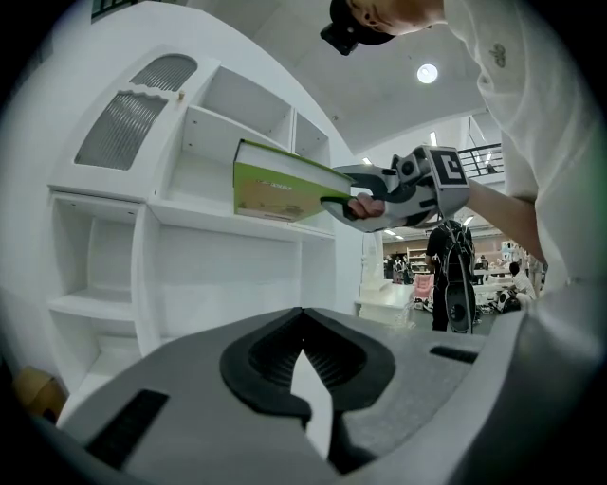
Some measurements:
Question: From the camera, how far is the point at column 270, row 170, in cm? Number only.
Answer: 13.6

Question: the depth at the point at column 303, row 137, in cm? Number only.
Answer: 75.0

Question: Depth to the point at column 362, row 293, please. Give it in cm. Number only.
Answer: 133.6

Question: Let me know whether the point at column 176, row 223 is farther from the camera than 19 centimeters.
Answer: yes

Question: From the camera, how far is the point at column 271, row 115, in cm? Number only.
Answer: 59.8

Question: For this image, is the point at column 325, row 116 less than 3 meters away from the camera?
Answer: yes

